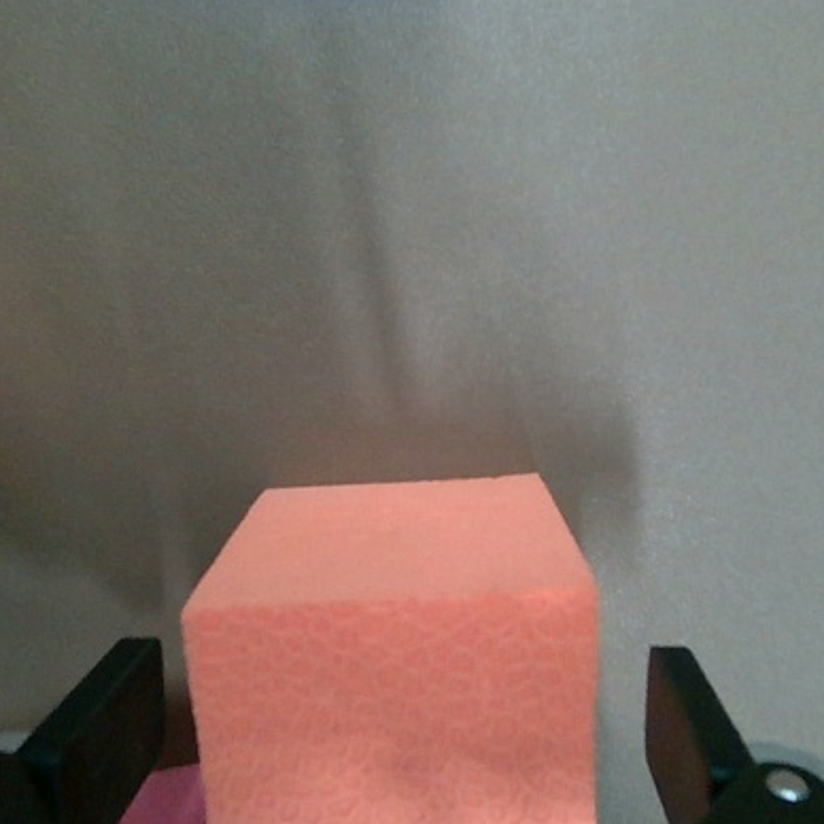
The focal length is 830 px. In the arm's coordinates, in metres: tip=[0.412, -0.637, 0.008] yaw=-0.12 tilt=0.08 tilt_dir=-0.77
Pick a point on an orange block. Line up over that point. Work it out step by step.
Orange block: at (387, 695)
Going straight down, the gripper lands at: (407, 687)
Gap right in the picture ≈ -0.002 m
Gap up in the picture ≈ 0.027 m
Picture right, in the arm's axes = (cos(yaw), sin(yaw)) = (cos(-0.12), sin(-0.12)) = (0.993, -0.120)
Picture up, in the arm's axes = (-sin(yaw), cos(yaw)) = (0.120, 0.993)
Move = gap right × picture right + gap up × picture up = -0.002 × (0.993, -0.120) + 0.027 × (0.120, 0.993) = (0.001, 0.027) m
Goal = tip + move = (0.412, -0.637) + (0.001, 0.027) = (0.413, -0.610) m
Distance to move = √(0.001² + 0.027²) = 0.027 m
Lined up already (within 0.02 m)? 0.027 ≥ 0.02, so no
